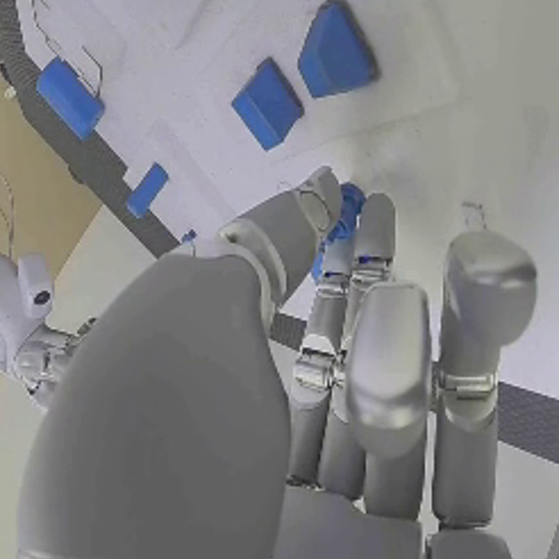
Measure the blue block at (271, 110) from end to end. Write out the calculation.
Physical size ≈ 2.1 cm
Endpoints: (250, 80), (288, 134)
Size in pixels = sqrt((288 - 250)^2 + (134 - 80)^2) = 66 px
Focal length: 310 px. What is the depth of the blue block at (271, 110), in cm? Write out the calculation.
Distance = focal length * physical size / size in pixels = 310 * 2.1 / 66 = 9.9 cm
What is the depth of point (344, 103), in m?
0.101
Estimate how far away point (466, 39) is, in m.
0.062
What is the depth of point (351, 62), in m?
0.079
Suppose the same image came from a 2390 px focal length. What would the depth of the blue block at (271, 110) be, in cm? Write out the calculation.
Distance = focal length * physical size / size in pixels = 2390 * 2.1 / 66 = 76.0 cm
